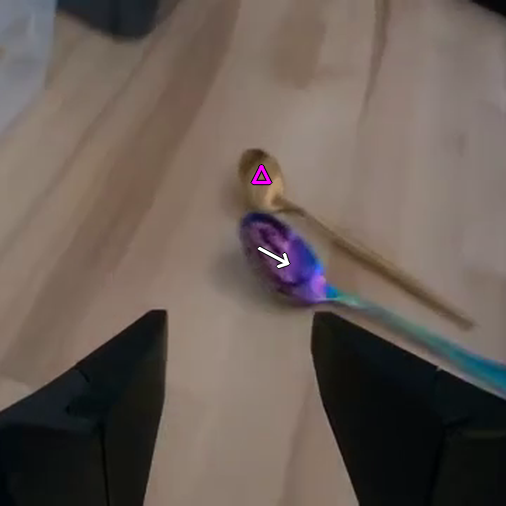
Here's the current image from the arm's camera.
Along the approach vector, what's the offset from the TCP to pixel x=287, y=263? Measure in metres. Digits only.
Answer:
0.123
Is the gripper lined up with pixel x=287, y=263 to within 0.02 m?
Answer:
No
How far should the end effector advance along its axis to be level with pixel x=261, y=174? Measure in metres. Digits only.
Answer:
0.168
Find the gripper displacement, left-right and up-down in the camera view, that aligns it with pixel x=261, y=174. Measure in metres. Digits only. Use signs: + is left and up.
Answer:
[-0.022, +0.010]
